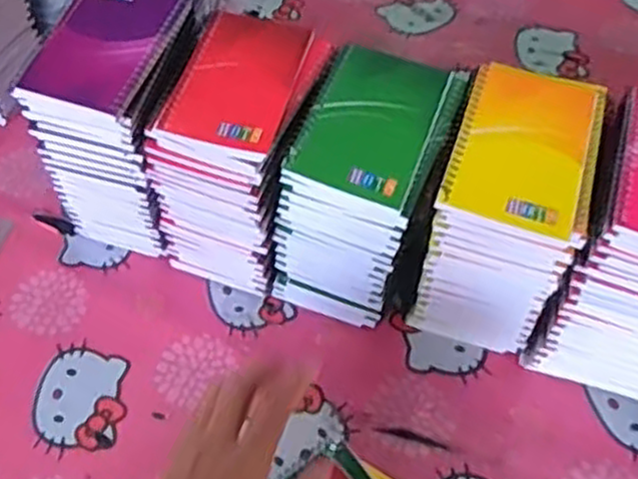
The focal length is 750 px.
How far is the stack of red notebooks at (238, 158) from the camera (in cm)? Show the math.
Edges: (256, 18), (192, 275)
True size ≈ 21.8 cm
Apparent size = sqrt((256 - 192)^2 + (275 - 18)^2) = 265 px
Depth = focal length * true size / apparent size = 750 * 21.8 / 265 = 61.7 cm
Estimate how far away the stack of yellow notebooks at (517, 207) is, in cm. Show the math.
Edges: (545, 75), (479, 347)
True size ≈ 21.6 cm
Apparent size = sqrt((545 - 479)^2 + (347 - 75)^2) = 280 px
Depth = focal length * true size / apparent size = 750 * 21.6 / 280 = 57.9 cm
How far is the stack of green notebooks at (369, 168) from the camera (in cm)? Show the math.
Edges: (398, 56), (304, 308)
True size ≈ 21.5 cm
Apparent size = sqrt((398 - 304)^2 + (308 - 56)^2) = 269 px
Depth = focal length * true size / apparent size = 750 * 21.5 / 269 = 59.9 cm
